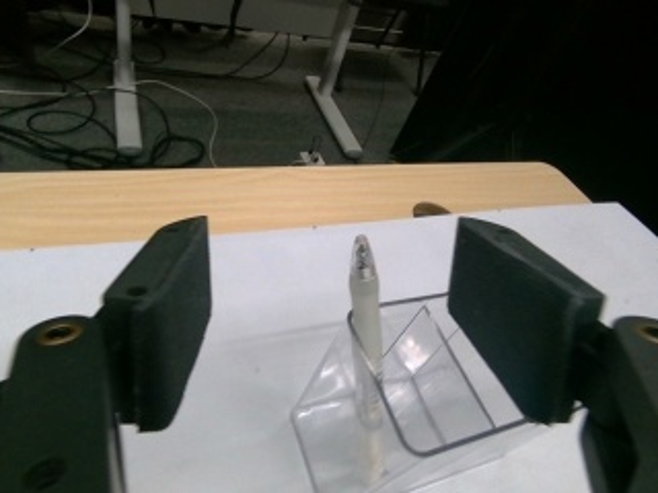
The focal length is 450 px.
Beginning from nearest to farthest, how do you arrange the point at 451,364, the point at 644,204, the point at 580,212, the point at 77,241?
the point at 451,364, the point at 77,241, the point at 580,212, the point at 644,204

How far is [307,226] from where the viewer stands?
38.5 cm

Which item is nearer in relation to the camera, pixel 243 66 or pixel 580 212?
pixel 580 212

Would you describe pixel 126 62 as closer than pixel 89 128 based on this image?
No

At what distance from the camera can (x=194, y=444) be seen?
226mm

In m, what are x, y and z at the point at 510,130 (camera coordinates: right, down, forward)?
(0.525, -0.337, 1.325)

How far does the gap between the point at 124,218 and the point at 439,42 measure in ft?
7.21

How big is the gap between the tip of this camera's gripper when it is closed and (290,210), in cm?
28.4

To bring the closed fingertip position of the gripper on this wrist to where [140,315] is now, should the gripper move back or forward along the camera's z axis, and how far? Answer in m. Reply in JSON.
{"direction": "back", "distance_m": 0.044}

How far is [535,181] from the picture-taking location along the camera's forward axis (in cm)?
55.2

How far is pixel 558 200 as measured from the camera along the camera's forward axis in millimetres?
541

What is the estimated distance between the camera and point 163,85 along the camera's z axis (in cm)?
154.1

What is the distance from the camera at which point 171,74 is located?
160.0 centimetres

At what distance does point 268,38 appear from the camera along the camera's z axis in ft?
6.54

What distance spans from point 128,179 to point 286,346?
200 millimetres

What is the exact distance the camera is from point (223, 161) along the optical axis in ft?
4.50

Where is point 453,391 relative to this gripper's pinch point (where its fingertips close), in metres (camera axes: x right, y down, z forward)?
(0.054, 0.059, 0.094)

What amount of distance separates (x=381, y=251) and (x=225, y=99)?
4.629 feet

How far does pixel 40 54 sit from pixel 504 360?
6.037 feet

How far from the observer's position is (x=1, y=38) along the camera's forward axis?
3.892 ft

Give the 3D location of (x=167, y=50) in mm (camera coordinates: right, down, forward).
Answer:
(-632, -767, 1701)

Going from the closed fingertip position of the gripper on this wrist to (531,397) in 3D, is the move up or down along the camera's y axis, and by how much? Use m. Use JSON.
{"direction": "down", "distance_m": 0.021}

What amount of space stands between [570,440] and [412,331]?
0.560ft

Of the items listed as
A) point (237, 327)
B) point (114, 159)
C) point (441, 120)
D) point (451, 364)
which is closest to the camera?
point (451, 364)

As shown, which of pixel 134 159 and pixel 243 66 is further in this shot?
pixel 243 66

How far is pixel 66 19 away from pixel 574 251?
6.133 ft

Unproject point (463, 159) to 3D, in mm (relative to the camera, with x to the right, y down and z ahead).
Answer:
(425, -278, 1446)
